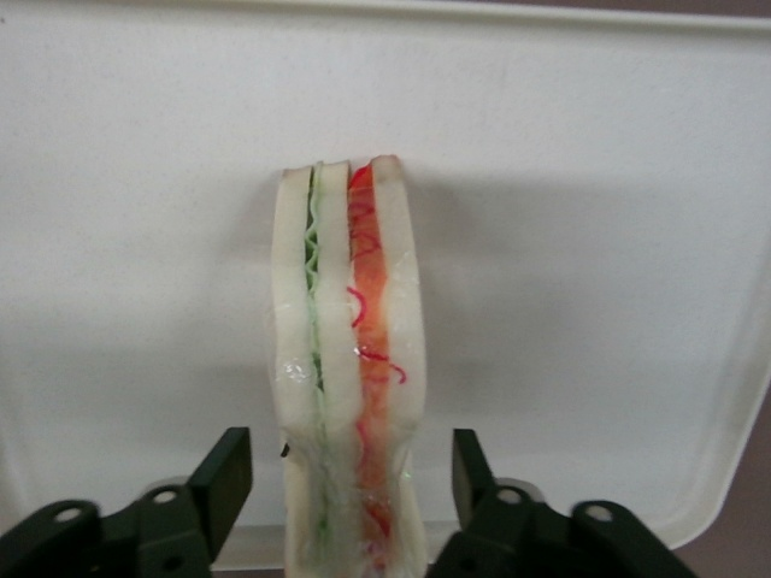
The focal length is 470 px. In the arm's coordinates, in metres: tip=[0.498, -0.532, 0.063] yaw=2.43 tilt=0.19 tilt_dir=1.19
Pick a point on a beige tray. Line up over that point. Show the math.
Beige tray: at (578, 241)
Going straight down, the gripper lands at: (354, 444)
Offset right in the image ≈ 0.101 m
Offset up in the image ≈ 0.056 m
Image right, in the arm's axes = (cos(yaw), sin(yaw)) = (cos(2.43), sin(2.43)) = (-0.757, 0.653)
Image up, in the arm's axes = (-sin(yaw), cos(yaw)) = (-0.653, -0.757)
Move = offset right · image right + offset up · image up = 0.101 · (-0.757, 0.653) + 0.056 · (-0.653, -0.757) = (-0.113, 0.024) m
Target = tip + move = (0.498, -0.532) + (-0.113, 0.024) = (0.385, -0.508) m
Distance to move = √((-0.113)² + 0.024²) = 0.116 m
Lined up before the move (within 0.02 m)? 0.116 ≥ 0.02, so no
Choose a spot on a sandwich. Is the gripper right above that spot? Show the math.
Sandwich: at (349, 360)
Going straight down, the gripper lands at: (354, 444)
Offset right in the image ≈ 0.000 m
Offset up in the image ≈ 0.041 m
Image right, in the arm's axes = (cos(yaw), sin(yaw)) = (cos(2.43), sin(2.43)) = (-0.757, 0.653)
Image up, in the arm's axes = (-sin(yaw), cos(yaw)) = (-0.653, -0.757)
Move = offset right · image right + offset up · image up = 0.000 · (-0.757, 0.653) + 0.041 · (-0.653, -0.757) = (-0.027, -0.031) m
Target = tip + move = (0.498, -0.532) + (-0.027, -0.031) = (0.471, -0.563) m
Distance to move = √((-0.027)² + (-0.031)²) = 0.041 m
Lined up (within 0.02 m)? 0.041 ≥ 0.02, so no
